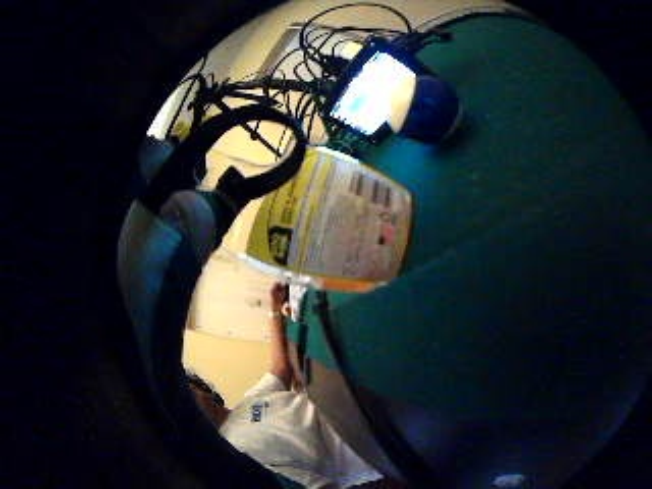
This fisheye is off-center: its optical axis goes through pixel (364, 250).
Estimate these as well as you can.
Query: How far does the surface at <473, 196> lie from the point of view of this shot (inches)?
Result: 3.1 inches
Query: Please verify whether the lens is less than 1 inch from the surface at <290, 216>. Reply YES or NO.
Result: NO
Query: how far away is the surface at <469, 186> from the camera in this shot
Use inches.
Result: 3.2 inches
